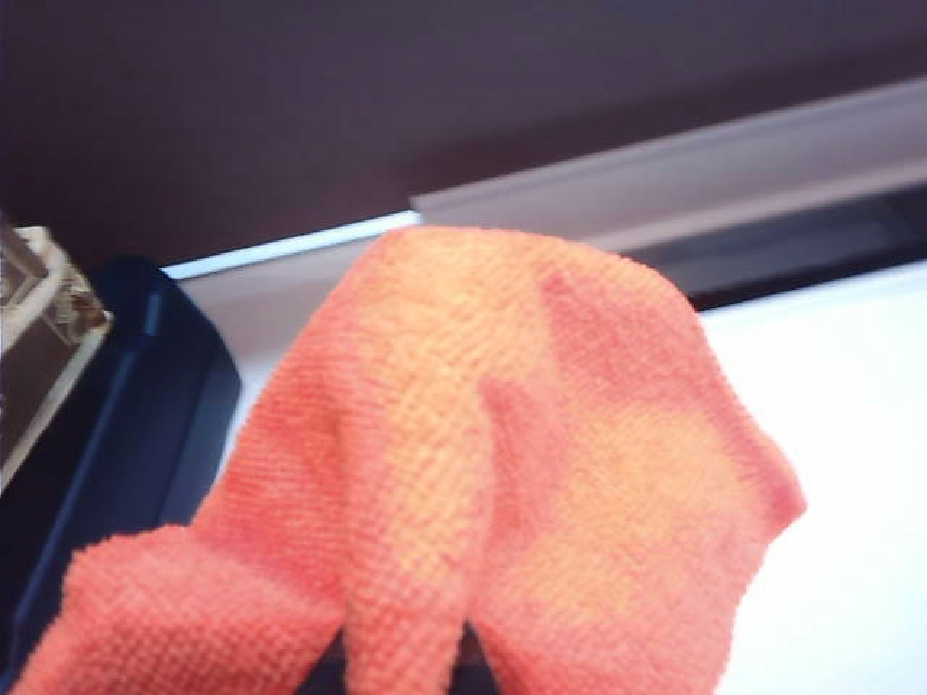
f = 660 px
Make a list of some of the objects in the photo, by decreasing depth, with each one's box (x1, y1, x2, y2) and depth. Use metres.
- dark blue box: [0, 259, 240, 694], 0.289 m
- beige plastic part: [0, 226, 112, 494], 0.277 m

